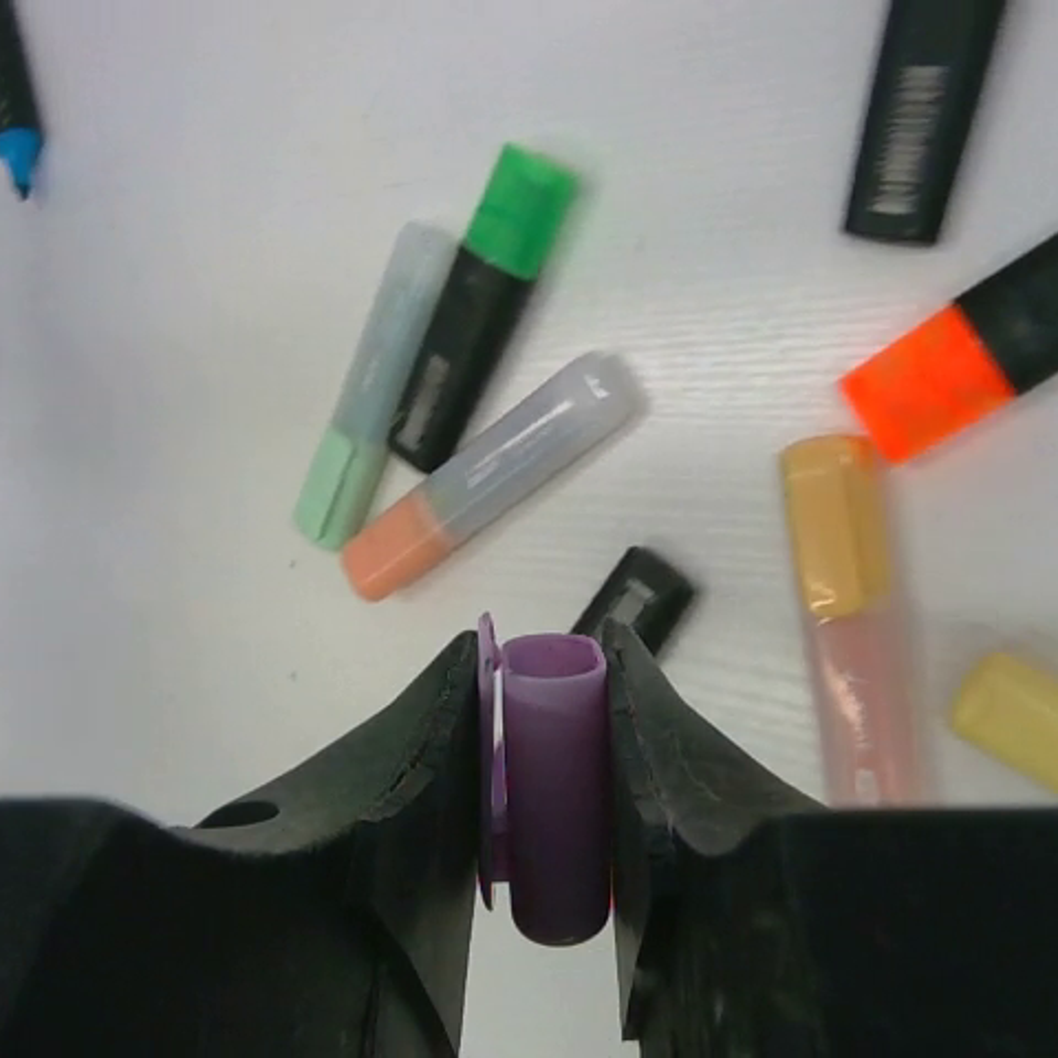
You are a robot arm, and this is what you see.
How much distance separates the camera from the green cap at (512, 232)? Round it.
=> Around 0.26 m
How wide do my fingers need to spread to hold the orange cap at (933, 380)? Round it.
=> Around 0.03 m
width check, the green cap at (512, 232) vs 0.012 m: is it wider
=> Yes
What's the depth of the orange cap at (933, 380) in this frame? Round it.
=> Around 0.20 m
